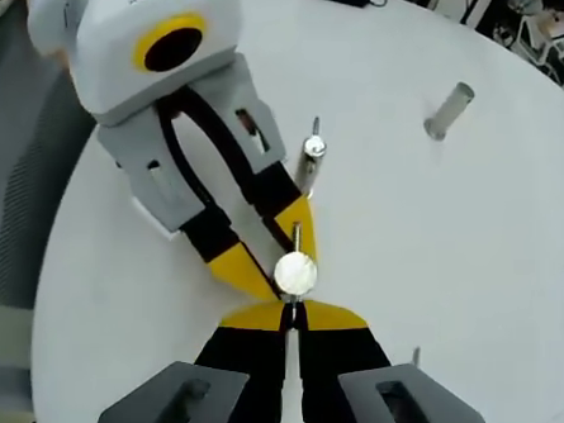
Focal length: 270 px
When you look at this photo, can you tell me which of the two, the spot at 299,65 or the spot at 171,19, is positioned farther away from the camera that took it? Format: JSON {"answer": "spot at 299,65"}
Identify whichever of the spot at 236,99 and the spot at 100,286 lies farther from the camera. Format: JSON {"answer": "spot at 100,286"}
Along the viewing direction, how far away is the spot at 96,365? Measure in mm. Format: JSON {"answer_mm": 141}
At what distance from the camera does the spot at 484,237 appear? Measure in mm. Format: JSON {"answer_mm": 198}
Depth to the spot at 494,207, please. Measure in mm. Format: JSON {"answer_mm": 210}
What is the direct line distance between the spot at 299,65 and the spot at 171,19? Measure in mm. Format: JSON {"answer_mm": 217}
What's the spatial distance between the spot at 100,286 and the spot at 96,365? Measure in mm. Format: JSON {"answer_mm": 64}
